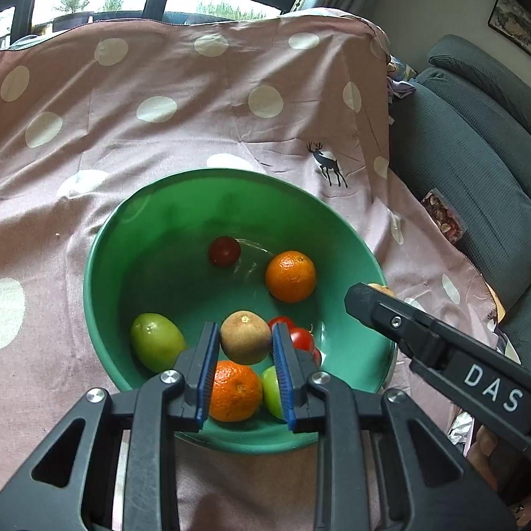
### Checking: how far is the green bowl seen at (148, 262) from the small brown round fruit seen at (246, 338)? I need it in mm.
around 122mm

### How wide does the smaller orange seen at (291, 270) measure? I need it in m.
around 0.04m

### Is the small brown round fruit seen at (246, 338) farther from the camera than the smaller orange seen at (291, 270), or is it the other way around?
the smaller orange

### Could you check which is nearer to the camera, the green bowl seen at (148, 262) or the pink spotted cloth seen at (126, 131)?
the green bowl

